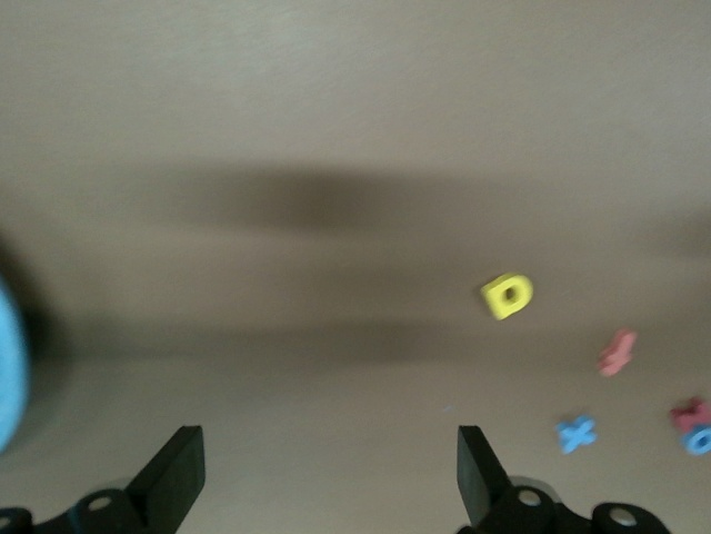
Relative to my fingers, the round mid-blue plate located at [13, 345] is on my left.
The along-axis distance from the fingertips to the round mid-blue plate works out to 4.6 cm.
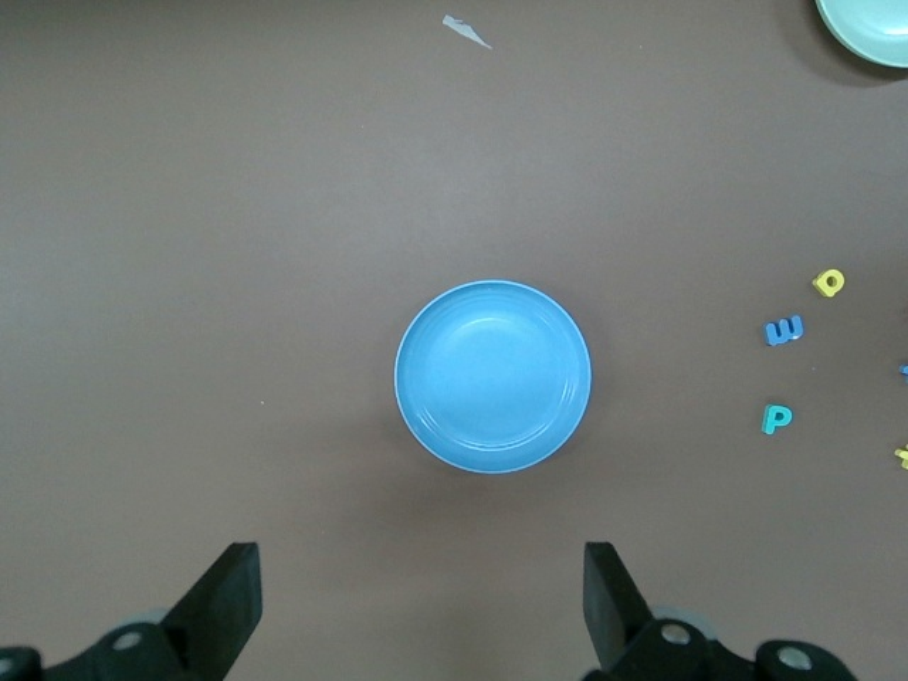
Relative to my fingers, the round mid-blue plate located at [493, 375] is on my right.
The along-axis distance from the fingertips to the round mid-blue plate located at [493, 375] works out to 40.8 cm.
